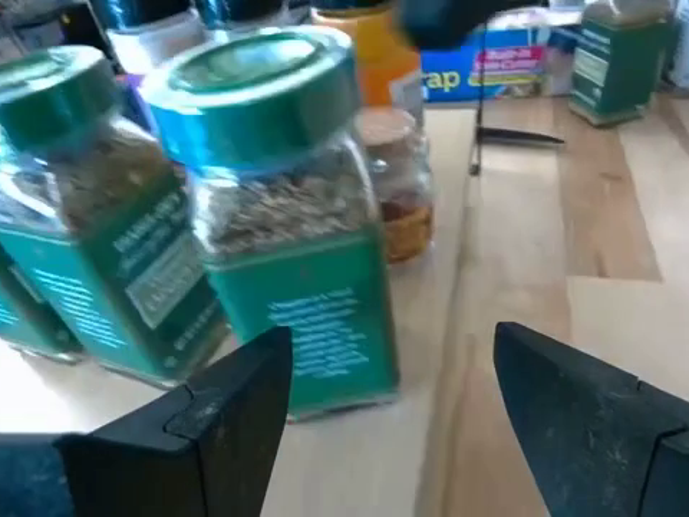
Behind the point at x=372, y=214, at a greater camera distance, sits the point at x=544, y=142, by 0.234 m.
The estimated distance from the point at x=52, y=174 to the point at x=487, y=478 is 0.172 m.
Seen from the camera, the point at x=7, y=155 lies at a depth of 0.114 m.
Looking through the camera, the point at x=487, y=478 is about 0.170 m away.
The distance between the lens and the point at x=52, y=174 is 0.117 m.
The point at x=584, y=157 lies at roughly 0.321 m from the camera.
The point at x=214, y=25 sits 0.224 m from the camera.
